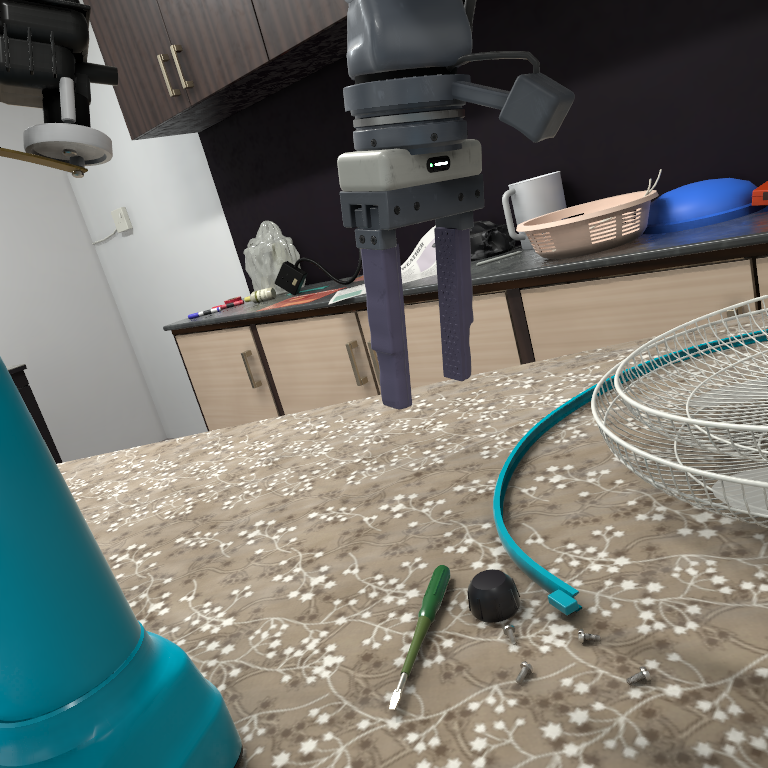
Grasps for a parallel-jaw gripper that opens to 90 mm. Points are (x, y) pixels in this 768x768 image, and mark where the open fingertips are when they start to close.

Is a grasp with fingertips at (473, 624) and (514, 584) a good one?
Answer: Yes

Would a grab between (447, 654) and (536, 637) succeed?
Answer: No

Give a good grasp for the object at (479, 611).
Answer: [[454, 613], [535, 594]]

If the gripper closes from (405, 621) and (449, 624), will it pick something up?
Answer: Yes

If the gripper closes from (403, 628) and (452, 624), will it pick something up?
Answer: Yes

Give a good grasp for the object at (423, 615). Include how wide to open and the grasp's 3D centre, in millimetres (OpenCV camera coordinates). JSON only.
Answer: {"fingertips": [[403, 635], [443, 635]], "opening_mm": 30, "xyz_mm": [27, 174, 453]}

